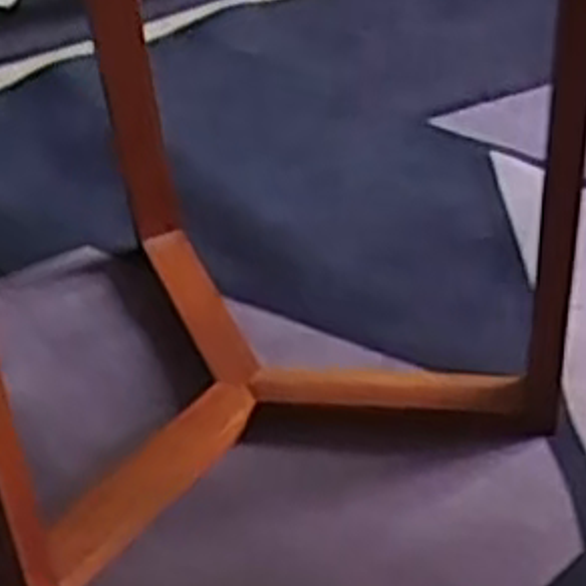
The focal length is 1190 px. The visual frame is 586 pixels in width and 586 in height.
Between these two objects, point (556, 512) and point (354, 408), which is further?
point (354, 408)

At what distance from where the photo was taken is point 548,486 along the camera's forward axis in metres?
0.667

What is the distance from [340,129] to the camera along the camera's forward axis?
1124mm

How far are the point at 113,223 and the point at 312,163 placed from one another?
0.730 feet

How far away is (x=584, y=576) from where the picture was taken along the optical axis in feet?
2.026

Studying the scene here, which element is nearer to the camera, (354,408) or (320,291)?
(354,408)

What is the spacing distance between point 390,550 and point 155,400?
0.639 feet

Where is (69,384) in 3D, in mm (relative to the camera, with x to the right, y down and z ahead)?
(-145, 60, 790)

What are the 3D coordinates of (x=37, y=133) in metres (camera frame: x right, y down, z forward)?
(-0.230, -0.144, 1.096)

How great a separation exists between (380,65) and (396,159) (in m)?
0.155

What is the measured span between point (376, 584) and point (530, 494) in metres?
0.107

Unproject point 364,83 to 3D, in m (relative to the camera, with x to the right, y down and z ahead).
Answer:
(0.069, -0.201, 1.142)

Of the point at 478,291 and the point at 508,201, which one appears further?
the point at 508,201

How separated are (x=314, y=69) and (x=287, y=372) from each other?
496 mm

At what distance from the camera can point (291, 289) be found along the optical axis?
85.5cm

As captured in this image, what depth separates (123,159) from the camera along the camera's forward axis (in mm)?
898

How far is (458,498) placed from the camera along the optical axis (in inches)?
26.47

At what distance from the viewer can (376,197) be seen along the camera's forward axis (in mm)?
964

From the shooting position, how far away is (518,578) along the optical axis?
2.032ft

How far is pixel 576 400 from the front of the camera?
739 mm

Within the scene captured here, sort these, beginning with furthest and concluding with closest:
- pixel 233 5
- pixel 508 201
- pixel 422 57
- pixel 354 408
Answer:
1. pixel 233 5
2. pixel 422 57
3. pixel 508 201
4. pixel 354 408

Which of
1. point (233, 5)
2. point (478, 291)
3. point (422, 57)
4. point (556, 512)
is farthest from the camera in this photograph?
point (233, 5)

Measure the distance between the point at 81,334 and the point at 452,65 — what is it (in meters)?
0.449
